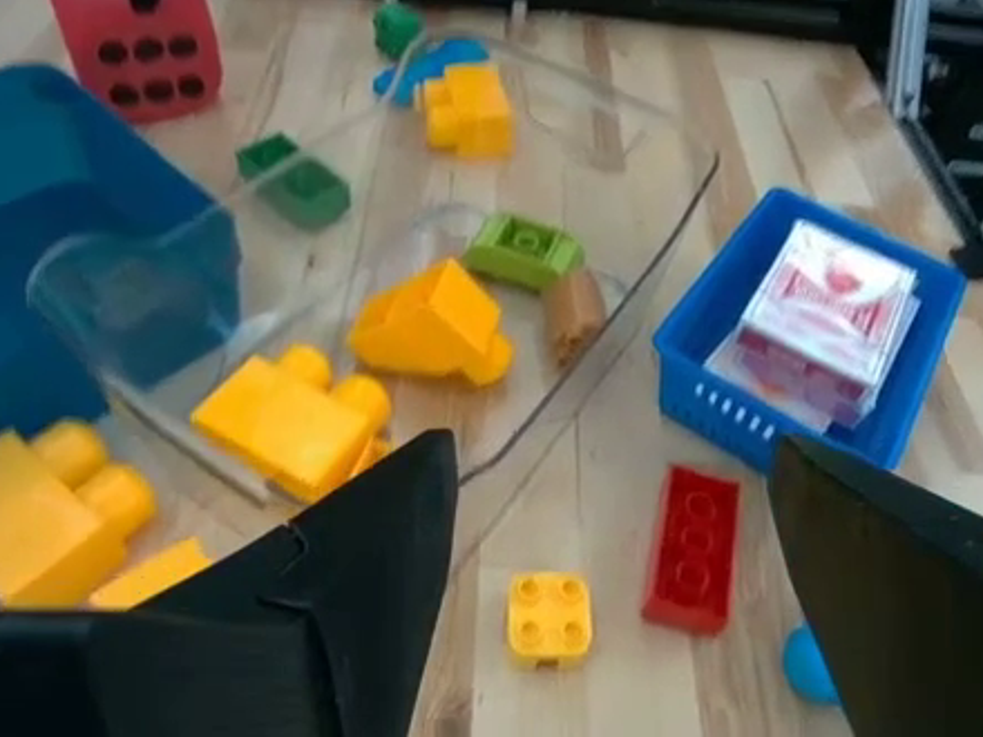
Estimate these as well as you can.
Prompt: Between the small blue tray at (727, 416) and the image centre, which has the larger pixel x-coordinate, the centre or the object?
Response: the object

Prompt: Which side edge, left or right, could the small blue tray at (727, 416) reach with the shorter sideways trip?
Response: right

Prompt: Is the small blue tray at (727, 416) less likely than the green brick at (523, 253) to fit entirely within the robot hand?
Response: yes

